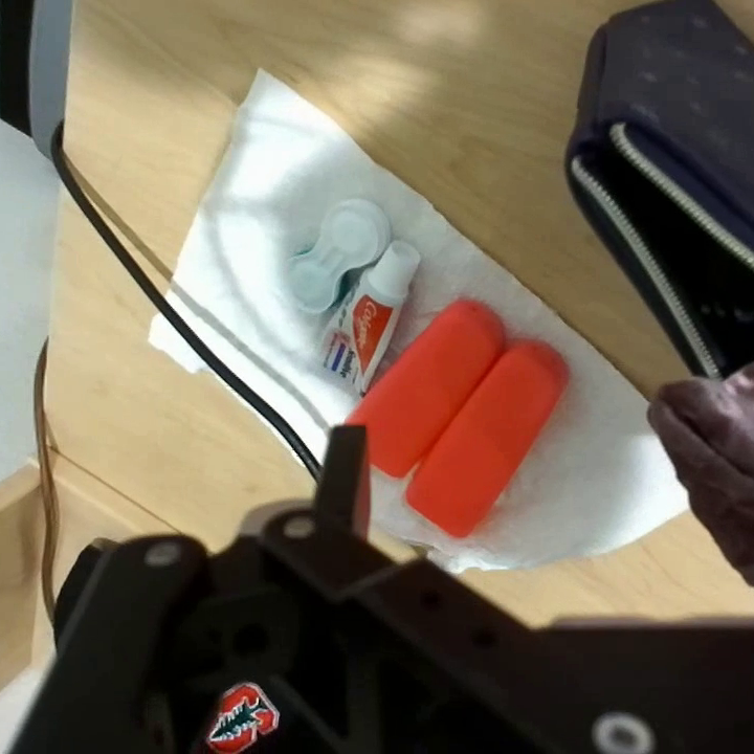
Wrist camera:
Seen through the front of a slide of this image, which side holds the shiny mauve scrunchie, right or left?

right

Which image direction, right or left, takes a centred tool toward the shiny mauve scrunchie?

right

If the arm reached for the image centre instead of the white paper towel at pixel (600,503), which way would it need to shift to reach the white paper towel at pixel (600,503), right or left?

right

